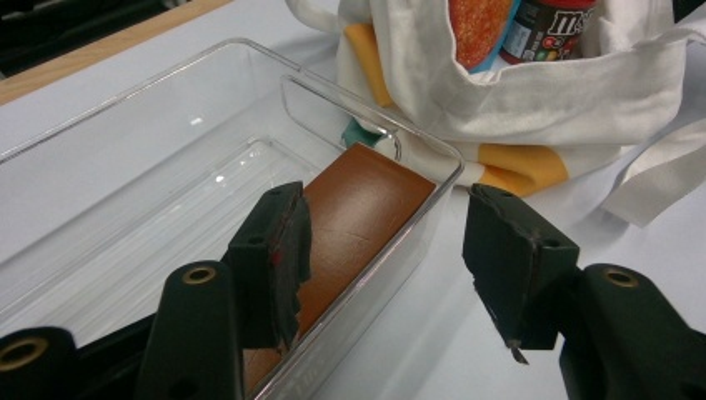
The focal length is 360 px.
the spot at (x=643, y=254) / the brown block at (x=367, y=207) distance (millimeters): 182
depth of the spot at (x=200, y=42) (millimeters): 354
distance camera to the spot at (x=460, y=247) (millimeters): 219
the brown block at (x=367, y=207) depth estimate (millimeters): 160
